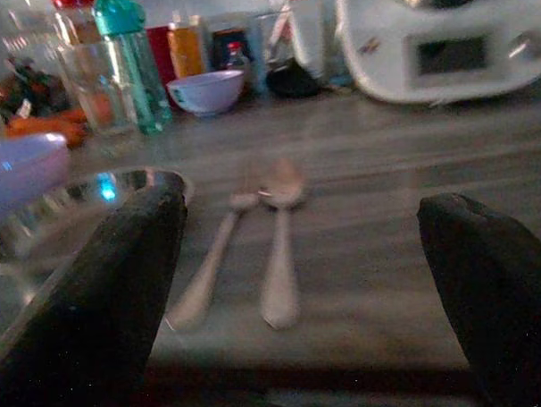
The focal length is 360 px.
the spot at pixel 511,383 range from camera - 65 millimeters
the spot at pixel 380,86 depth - 492 millimeters
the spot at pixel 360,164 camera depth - 362 millimeters
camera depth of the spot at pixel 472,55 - 469 millimeters
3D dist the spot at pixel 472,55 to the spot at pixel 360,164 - 257 millimeters
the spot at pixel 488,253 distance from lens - 70 millimeters
